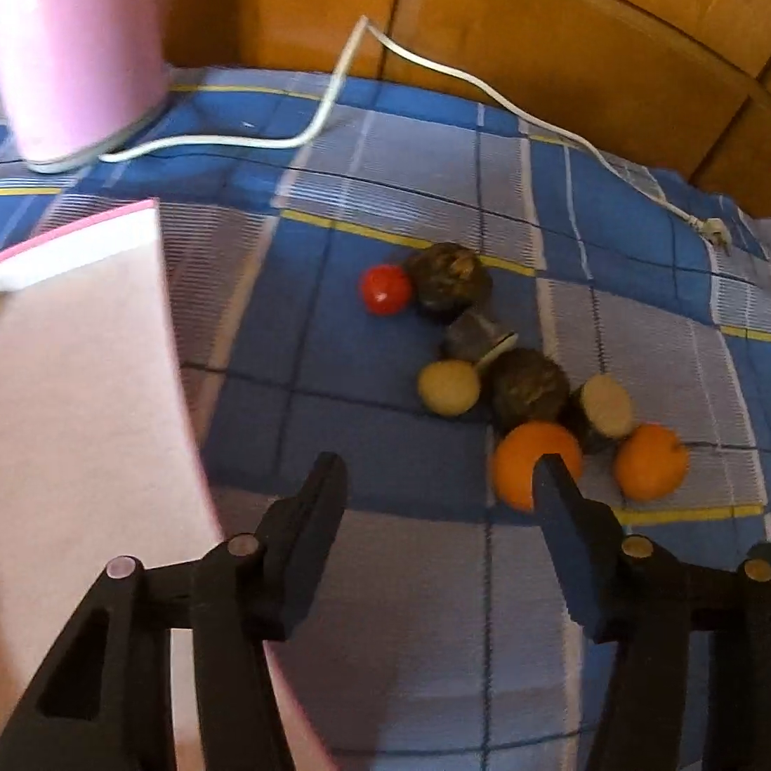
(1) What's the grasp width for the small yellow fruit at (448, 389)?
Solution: 0.029m.
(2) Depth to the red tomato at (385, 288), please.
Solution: 0.211m.
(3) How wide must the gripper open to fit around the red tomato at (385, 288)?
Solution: 0.026m.
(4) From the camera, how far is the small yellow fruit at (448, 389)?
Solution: 0.191m.
